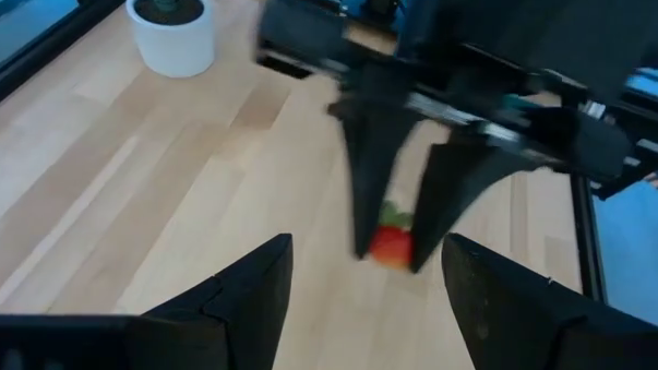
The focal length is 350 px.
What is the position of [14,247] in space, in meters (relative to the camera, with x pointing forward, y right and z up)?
(0.322, -0.290, -0.058)

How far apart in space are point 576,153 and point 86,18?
590 mm

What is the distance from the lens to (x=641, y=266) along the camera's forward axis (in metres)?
1.464

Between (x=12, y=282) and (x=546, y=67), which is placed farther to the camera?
(x=12, y=282)

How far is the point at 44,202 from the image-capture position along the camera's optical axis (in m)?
0.350

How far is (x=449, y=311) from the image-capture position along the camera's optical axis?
366 mm

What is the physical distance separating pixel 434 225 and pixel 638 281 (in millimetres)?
1774

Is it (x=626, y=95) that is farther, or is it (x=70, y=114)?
(x=626, y=95)

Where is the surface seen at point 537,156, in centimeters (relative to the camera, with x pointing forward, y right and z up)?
(16.7, 9.9, 1.3)

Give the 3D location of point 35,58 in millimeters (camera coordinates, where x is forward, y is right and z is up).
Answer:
(428, -357, 154)

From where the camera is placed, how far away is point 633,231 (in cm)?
156.4

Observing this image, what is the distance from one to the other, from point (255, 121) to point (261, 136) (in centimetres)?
2.6

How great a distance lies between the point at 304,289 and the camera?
35.1 cm

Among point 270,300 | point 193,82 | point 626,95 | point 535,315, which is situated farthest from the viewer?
point 626,95

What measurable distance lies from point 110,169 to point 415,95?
360 mm

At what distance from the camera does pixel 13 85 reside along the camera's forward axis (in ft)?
1.349

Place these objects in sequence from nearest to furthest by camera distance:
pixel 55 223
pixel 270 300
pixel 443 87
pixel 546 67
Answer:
1. pixel 270 300
2. pixel 546 67
3. pixel 443 87
4. pixel 55 223

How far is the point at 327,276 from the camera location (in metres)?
0.363

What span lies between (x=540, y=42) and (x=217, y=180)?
0.346 metres

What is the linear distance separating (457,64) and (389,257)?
0.325ft

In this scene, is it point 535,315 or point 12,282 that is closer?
point 535,315

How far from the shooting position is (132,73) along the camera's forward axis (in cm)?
46.1

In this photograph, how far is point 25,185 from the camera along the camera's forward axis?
0.356 m
